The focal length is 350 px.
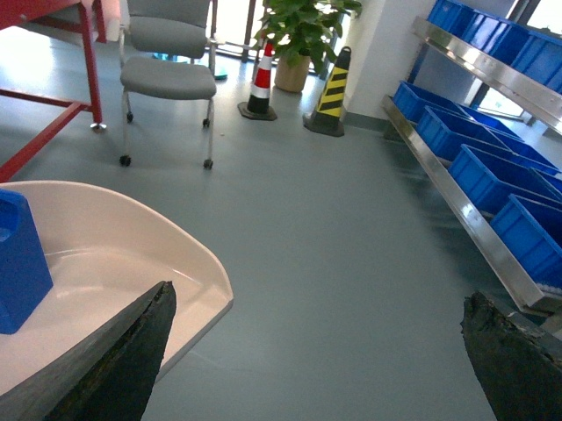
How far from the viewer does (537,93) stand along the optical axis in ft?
4.35

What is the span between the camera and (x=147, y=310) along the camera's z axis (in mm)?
83

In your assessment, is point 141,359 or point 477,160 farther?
point 477,160

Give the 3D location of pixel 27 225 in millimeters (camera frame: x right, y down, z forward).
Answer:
(-154, 4, 208)

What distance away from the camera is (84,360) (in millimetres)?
69

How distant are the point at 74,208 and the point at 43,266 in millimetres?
54

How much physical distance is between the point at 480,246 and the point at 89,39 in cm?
209.0

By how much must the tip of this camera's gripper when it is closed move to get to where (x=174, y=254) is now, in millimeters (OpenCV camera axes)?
(-96, 5, 169)

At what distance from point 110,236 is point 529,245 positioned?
145.0cm

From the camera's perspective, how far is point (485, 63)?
5.366 feet

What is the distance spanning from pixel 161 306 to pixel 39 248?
0.18 m

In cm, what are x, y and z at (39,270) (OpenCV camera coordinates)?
(-16.0, 3.3, 22.6)

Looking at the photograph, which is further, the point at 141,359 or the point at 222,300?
the point at 222,300

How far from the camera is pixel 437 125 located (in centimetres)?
196.9

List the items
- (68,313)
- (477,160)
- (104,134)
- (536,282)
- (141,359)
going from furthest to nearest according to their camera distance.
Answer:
(104,134) → (477,160) → (536,282) → (68,313) → (141,359)

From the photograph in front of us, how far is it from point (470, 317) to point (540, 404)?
0.03 m

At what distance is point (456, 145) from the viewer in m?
1.90

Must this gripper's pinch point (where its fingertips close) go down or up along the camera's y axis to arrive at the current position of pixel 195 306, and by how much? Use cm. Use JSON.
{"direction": "down", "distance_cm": 4.1}

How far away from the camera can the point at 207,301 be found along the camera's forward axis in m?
0.26

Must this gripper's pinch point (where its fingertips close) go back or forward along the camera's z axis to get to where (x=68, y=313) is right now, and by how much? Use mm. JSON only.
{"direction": "forward", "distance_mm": 137}

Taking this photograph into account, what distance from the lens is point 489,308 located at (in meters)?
0.09

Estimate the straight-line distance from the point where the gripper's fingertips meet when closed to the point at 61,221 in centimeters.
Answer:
24.3

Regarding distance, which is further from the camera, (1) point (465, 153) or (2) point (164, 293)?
(1) point (465, 153)

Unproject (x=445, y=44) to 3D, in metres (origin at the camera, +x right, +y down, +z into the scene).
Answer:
(0.895, -0.989, 1.970)

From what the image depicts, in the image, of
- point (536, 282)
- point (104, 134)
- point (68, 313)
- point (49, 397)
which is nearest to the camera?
point (49, 397)

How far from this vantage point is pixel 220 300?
257mm

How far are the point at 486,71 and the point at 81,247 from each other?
187.0 cm
